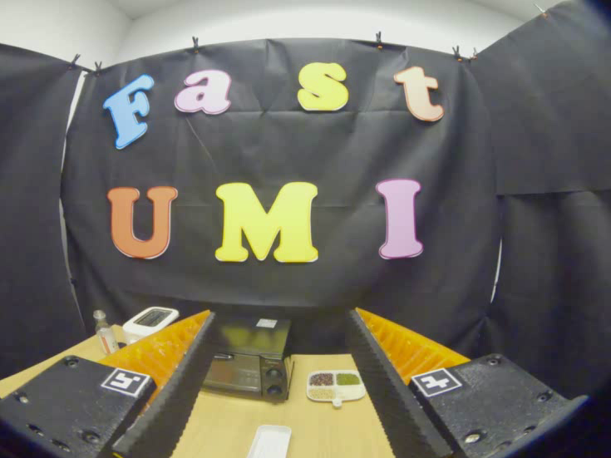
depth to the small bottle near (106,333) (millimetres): 508
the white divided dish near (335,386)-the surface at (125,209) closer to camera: white divided dish near (335,386)
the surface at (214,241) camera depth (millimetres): 763
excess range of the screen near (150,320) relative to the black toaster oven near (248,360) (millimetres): 108
